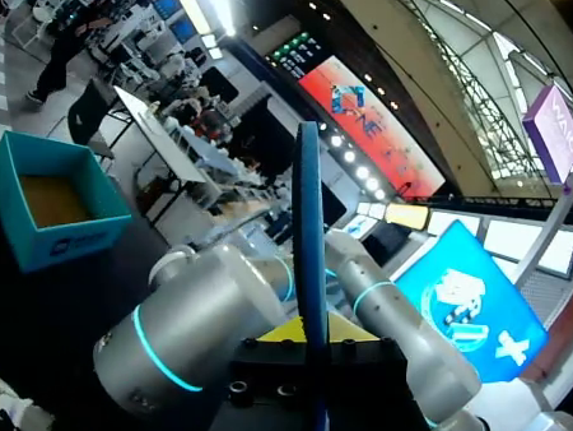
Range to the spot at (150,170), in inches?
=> 106.3 in
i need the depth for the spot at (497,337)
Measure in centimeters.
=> 101.1 cm
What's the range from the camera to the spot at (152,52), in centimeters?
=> 443.2 cm
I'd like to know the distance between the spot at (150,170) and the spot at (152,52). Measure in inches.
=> 143.6 in
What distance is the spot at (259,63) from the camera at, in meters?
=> 6.089 m
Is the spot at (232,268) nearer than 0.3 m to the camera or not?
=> yes
